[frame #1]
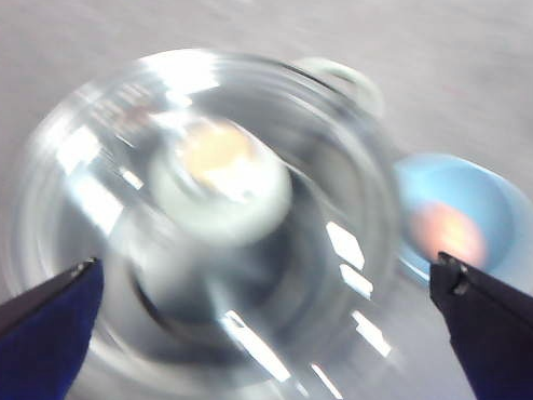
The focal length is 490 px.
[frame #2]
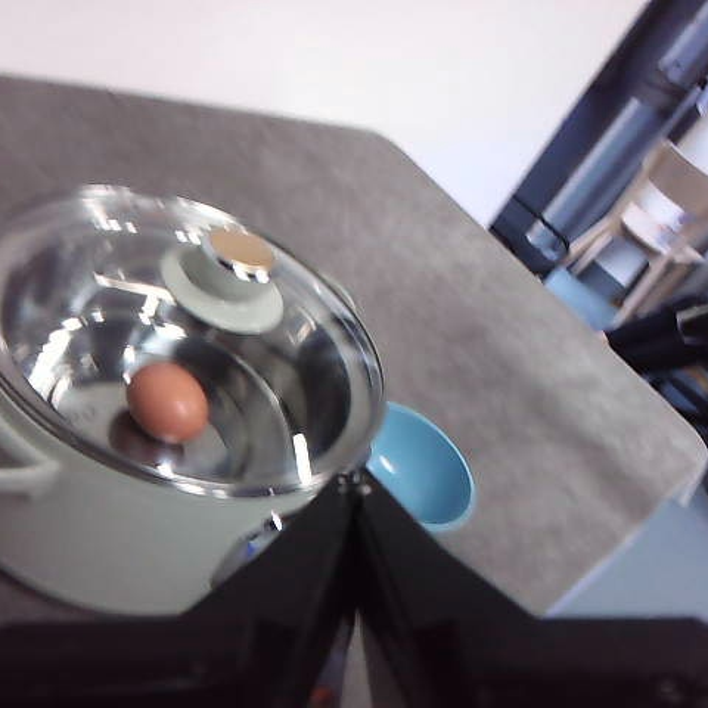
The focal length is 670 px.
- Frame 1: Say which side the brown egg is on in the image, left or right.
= right
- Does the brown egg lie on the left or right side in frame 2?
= left
